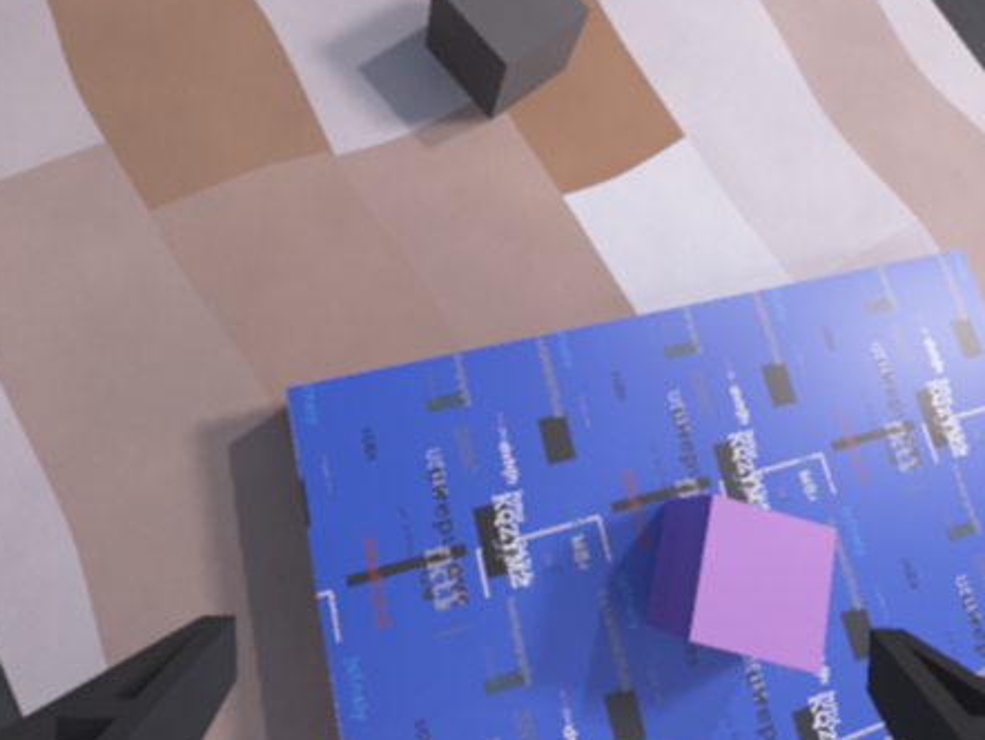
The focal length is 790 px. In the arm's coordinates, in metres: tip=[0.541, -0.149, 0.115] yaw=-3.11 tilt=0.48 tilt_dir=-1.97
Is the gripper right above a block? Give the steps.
Block: pixel (743, 580)
Spot straight below the gripper: (476, 599)
Gap right in the image ≈ 0.050 m
Gap up in the image ≈ 0.005 m
Image right, in the arm's axes = (cos(yaw), sin(yaw)) = (cos(-3.11), sin(-3.11)) = (-1.000, -0.032)
Image up, in the arm's axes = (-sin(yaw), cos(yaw)) = (0.032, -1.000)
Move = gap right * image right + gap up * image up = 0.050 * (-1.000, -0.032) + 0.005 * (0.032, -1.000) = (-0.050, -0.007) m
New position = tip + move = (0.541, -0.149) + (-0.050, -0.007) = (0.491, -0.156) m
Distance to move = sqrt((-0.050)^2 + (-0.007)^2) = 0.050 m
Lined up (within 0.02 m)? 0.050 >= 0.02, so no
